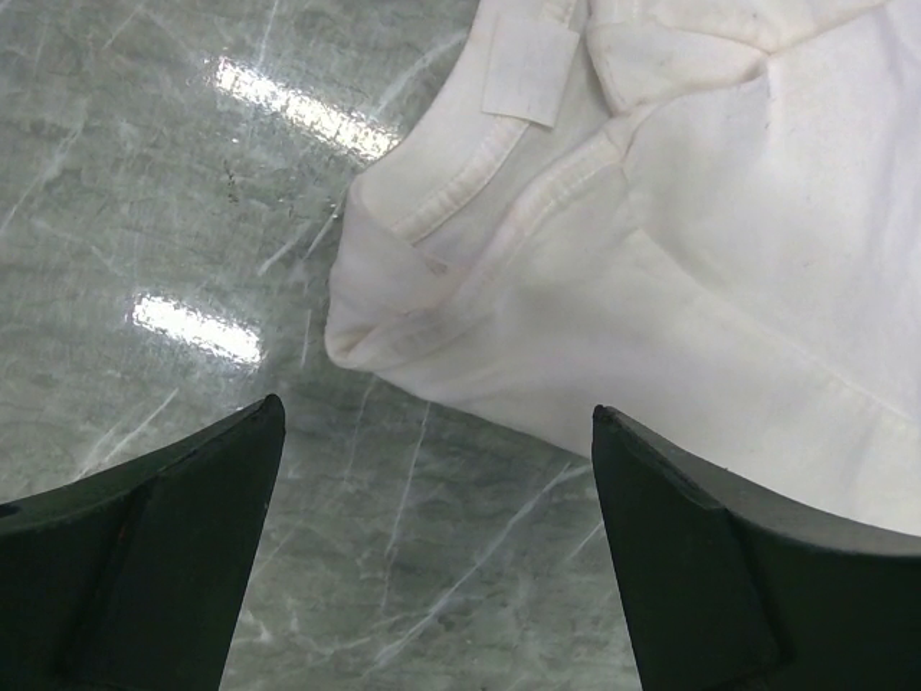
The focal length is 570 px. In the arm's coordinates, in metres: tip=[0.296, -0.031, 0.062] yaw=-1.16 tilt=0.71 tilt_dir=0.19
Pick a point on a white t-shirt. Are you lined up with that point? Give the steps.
White t-shirt: at (688, 255)
Where the gripper would land if it went straight down: (421, 382)
Error right in the image: about 0.090 m
Error up in the image: about 0.041 m
Image right, in the arm's axes = (cos(yaw), sin(yaw)) = (cos(-1.16), sin(-1.16)) = (0.399, -0.917)
Image up, in the arm's axes = (-sin(yaw), cos(yaw)) = (0.917, 0.399)
Move = error right * image right + error up * image up = 0.090 * (0.399, -0.917) + 0.041 * (0.917, 0.399) = (0.074, -0.066) m
New position = tip + move = (0.296, -0.031) + (0.074, -0.066) = (0.370, -0.097) m
Distance to move = sqrt(0.074^2 + (-0.066)^2) = 0.099 m
Lined up (within 0.02 m)? 0.099 >= 0.02, so no
